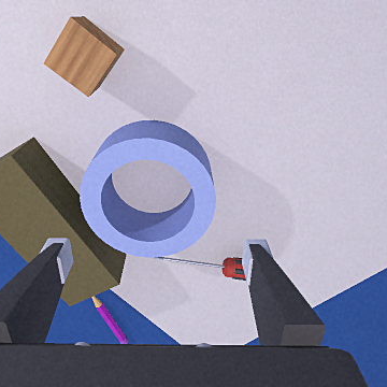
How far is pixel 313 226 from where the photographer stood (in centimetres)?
34.7

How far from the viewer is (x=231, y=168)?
0.315 m

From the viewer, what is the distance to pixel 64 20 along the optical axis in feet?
0.829

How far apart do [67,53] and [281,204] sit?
227mm

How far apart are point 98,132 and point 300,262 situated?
9.63 inches

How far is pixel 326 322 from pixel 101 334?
0.270 metres

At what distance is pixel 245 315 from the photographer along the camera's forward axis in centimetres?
40.3

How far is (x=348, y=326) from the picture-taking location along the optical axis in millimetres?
415

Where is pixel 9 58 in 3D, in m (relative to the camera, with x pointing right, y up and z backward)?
(-0.147, 0.107, -0.264)

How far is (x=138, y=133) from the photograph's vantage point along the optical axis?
25.8 cm

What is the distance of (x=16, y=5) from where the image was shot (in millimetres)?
247

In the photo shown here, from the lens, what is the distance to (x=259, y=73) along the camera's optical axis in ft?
0.908

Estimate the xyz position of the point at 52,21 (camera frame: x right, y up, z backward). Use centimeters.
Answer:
(-10.7, 13.0, -25.3)

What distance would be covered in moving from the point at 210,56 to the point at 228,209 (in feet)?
0.461

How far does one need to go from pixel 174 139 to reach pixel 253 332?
0.275m

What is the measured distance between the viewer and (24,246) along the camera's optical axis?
0.293 meters

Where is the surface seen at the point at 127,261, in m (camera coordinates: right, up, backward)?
(-0.071, -0.073, -0.362)

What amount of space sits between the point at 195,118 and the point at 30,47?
14.3 centimetres
